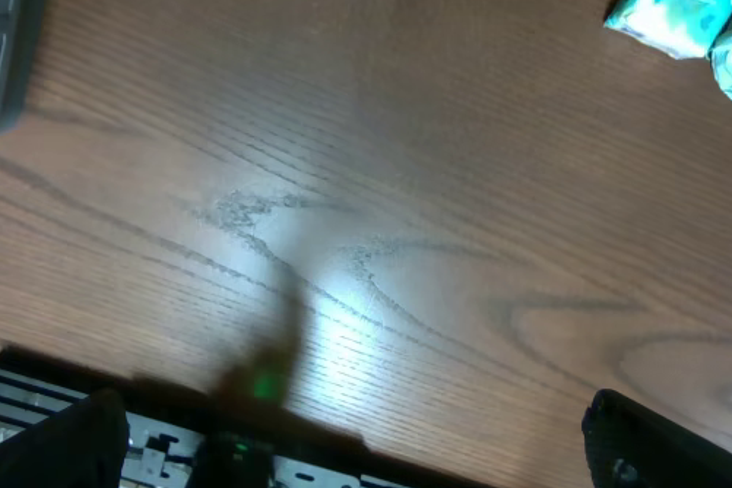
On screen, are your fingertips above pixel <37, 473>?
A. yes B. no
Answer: A. yes
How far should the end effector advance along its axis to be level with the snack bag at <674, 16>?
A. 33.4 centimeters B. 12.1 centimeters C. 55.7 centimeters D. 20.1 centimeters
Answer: D. 20.1 centimeters
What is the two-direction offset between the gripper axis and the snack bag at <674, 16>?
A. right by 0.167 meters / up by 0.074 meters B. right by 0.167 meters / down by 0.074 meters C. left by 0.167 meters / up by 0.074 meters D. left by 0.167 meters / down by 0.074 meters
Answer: A. right by 0.167 meters / up by 0.074 meters
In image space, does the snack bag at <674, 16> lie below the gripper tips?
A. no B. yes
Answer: A. no
